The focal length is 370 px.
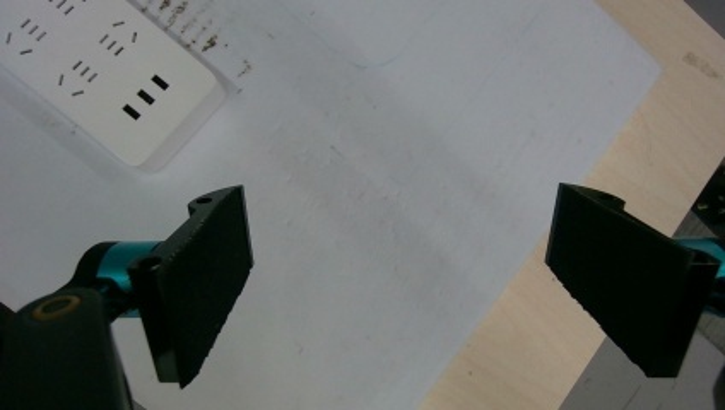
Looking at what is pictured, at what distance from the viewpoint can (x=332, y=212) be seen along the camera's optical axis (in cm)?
29.5

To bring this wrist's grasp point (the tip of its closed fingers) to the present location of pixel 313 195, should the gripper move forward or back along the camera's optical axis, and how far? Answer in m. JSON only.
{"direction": "forward", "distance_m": 0.182}

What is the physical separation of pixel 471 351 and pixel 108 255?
0.305 m

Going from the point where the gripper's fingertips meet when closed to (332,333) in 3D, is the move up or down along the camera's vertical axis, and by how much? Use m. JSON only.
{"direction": "down", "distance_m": 0.094}

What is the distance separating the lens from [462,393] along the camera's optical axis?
316 millimetres

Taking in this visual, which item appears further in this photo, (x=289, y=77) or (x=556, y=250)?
(x=289, y=77)

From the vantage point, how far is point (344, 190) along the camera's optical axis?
0.297 metres

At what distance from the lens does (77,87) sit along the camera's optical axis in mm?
249

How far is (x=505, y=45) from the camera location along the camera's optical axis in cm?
32.2

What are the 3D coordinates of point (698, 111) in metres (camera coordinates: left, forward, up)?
(-0.326, 0.358, 0.090)

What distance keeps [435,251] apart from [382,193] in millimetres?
64

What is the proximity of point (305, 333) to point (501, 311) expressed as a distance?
169 millimetres

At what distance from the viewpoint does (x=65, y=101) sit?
24.8 cm

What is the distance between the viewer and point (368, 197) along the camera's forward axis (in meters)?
0.299

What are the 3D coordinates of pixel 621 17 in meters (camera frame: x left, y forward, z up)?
(-0.246, 0.349, 0.177)

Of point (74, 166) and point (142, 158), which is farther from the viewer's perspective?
point (74, 166)

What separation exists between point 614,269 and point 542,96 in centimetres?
28.5

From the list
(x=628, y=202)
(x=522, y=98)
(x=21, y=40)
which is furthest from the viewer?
(x=628, y=202)

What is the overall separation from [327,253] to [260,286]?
0.185ft

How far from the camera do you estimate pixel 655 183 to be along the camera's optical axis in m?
0.347

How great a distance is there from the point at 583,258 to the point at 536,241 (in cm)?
24.6

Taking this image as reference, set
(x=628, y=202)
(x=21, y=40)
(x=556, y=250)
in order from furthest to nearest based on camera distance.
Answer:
(x=628, y=202) > (x=21, y=40) > (x=556, y=250)

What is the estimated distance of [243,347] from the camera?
0.280 metres

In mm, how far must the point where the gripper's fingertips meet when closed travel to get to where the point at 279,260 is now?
193

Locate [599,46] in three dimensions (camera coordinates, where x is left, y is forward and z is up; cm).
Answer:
(-21.5, 33.4, 14.3)

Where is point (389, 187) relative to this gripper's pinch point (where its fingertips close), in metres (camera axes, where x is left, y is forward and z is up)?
(-0.013, 0.189, 0.021)

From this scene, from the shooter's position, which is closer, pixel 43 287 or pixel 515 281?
pixel 43 287
